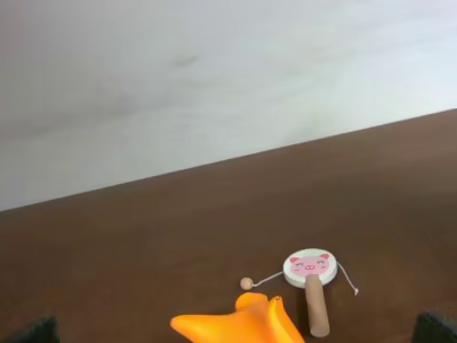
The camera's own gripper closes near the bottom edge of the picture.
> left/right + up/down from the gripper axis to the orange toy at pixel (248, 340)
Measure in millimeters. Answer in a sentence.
Aligning the claw with the orange toy at pixel (248, 340) in the tool frame takes 5 mm right and 103 mm down.
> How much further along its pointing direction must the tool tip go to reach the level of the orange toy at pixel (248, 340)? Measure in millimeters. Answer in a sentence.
Depth-wise, along the approach, the orange toy at pixel (248, 340) lies in front of the fingers by 95 mm.
